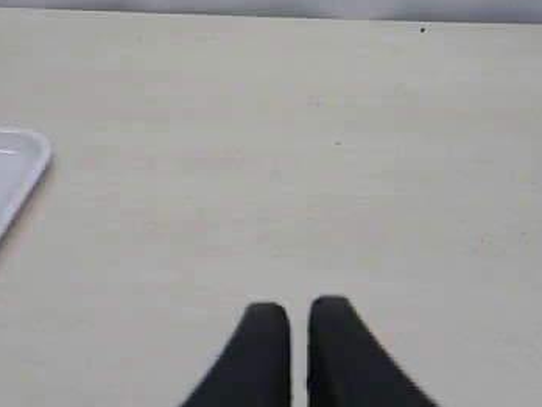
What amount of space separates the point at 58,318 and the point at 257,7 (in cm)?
38.5

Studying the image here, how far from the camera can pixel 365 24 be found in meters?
0.67

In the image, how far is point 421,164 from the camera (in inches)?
19.63

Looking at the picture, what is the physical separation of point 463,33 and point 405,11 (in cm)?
5.4

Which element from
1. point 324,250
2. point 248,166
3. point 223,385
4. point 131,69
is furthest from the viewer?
point 131,69

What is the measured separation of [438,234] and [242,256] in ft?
0.37

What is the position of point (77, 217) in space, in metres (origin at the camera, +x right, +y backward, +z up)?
(-0.112, -0.445, -0.008)

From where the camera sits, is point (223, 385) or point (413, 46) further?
point (413, 46)

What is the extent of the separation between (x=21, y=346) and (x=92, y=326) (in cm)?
3.4

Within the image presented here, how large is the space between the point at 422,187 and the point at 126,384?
0.22 meters

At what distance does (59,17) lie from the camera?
0.67m

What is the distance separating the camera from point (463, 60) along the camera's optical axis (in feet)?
2.04

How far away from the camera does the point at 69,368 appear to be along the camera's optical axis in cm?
35.6

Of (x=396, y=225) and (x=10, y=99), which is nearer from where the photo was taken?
(x=396, y=225)

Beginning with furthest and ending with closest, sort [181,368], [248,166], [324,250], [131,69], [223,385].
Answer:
[131,69]
[248,166]
[324,250]
[181,368]
[223,385]

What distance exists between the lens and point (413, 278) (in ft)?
1.35

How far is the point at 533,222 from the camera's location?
0.45m

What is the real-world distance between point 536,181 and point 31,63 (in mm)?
384

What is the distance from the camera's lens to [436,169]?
0.49 metres

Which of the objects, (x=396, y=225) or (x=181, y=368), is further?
(x=396, y=225)

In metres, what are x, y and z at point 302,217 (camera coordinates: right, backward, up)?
(0.019, -0.451, -0.008)

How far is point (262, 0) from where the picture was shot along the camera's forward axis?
67.1 centimetres

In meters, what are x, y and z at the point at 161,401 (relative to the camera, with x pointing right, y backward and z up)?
(-0.048, -0.342, -0.087)
